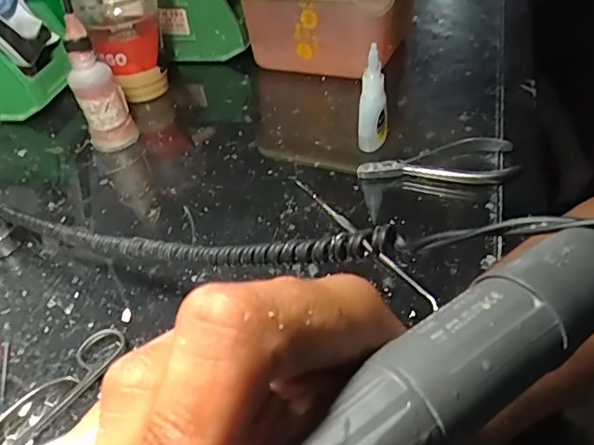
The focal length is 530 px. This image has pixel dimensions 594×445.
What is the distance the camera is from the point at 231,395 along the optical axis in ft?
0.30

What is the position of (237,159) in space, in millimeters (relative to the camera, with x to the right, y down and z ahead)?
(-53, -56, 474)

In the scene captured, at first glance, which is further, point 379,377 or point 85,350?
point 85,350

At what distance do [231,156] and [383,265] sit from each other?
7.60 inches

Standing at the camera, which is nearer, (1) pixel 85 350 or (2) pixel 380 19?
(1) pixel 85 350

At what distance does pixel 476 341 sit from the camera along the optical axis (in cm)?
11.5

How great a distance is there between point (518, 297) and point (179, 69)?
1.953ft

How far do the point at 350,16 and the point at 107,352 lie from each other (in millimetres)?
365

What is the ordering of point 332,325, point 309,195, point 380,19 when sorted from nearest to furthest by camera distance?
point 332,325, point 309,195, point 380,19

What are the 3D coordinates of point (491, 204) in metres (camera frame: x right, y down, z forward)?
(0.142, -0.013, 0.386)

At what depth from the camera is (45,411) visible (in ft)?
0.97

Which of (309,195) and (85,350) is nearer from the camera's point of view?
(85,350)

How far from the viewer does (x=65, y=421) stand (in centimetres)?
29.1

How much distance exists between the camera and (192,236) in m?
0.40

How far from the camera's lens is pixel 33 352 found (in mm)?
332

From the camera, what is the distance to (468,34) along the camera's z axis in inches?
24.03

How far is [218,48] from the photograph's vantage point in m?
0.63

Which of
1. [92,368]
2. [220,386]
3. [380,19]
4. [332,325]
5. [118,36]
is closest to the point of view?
[220,386]

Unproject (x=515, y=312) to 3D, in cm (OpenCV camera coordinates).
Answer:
(5.1, 2.1, 12.1)

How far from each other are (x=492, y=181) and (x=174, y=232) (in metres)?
0.25

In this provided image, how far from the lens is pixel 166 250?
289 mm

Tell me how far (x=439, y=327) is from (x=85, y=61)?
433mm

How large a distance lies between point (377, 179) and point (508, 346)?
31.8 centimetres
